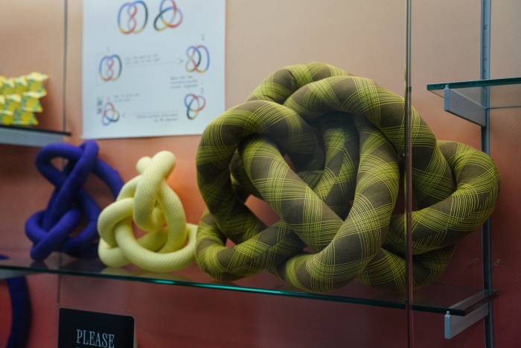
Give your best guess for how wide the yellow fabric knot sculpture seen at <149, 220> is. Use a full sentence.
Measured across, the yellow fabric knot sculpture seen at <149, 220> comes to 0.18 m.

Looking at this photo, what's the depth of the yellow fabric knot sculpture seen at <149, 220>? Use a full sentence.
The distance between the lens and the yellow fabric knot sculpture seen at <149, 220> is 1.50 m.

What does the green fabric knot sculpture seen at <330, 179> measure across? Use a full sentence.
Side to side, the width of the green fabric knot sculpture seen at <330, 179> is about 0.44 m.

